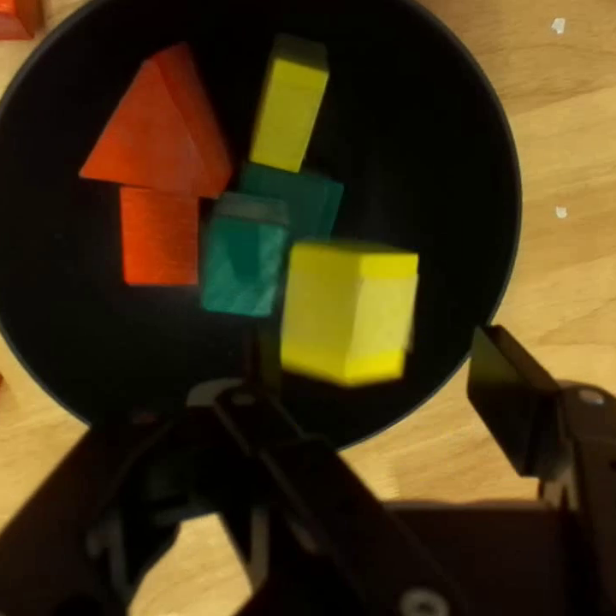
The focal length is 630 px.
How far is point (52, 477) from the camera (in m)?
0.098
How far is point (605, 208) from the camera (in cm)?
27.6
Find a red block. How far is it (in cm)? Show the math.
Location: (156, 212)
Edges: (159, 192), (159, 285)
Size in pixels = 285 − 192 = 93 px
Actual size ≈ 3.4 cm
Distance from the camera = focal length × actual size ÷ size in pixels = 630 × 3.4 ÷ 93 = 23.0 cm
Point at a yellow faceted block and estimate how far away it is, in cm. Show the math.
Location: (293, 84)
Edges: (274, 167), (305, 40)
Size in pixels = √((305 − 274)² + (167 − 40)²) = 131 px
Actual size ≈ 4.3 cm
Distance from the camera = focal length × actual size ÷ size in pixels = 630 × 4.3 ÷ 131 = 20.7 cm
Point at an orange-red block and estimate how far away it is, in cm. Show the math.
Location: (161, 148)
Edges: (153, 188), (177, 45)
Size in pixels = √((177 − 153)² + (188 − 45)²) = 145 px
Actual size ≈ 4.6 cm
Distance from the camera = focal length × actual size ÷ size in pixels = 630 × 4.6 ÷ 145 = 20.0 cm
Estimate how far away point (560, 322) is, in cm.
30.2
